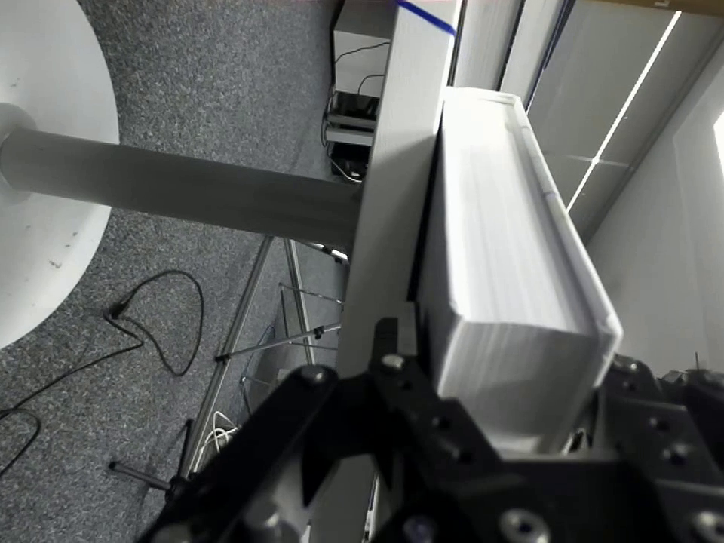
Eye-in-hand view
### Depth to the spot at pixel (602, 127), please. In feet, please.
~15.5 feet

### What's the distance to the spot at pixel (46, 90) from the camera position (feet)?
~3.1 feet

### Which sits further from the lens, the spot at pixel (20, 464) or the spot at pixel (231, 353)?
The spot at pixel (231, 353)

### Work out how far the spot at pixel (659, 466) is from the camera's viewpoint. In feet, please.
~0.3 feet

